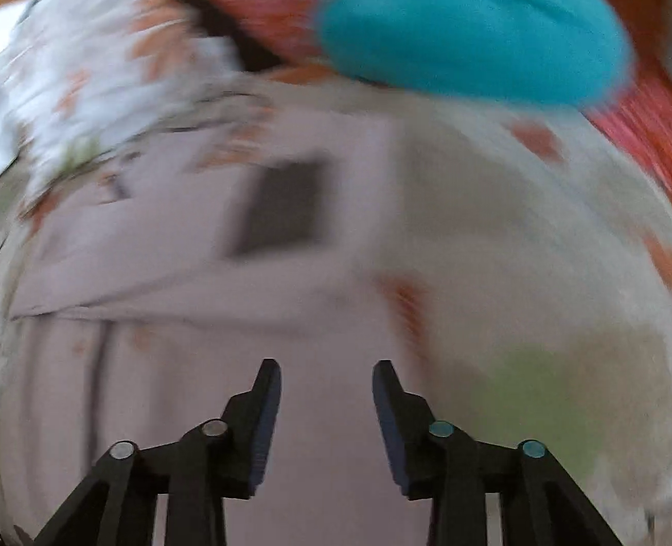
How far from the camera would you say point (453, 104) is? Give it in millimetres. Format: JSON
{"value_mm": 268}
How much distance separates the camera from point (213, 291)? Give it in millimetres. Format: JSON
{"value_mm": 198}
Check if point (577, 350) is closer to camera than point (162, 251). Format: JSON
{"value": true}
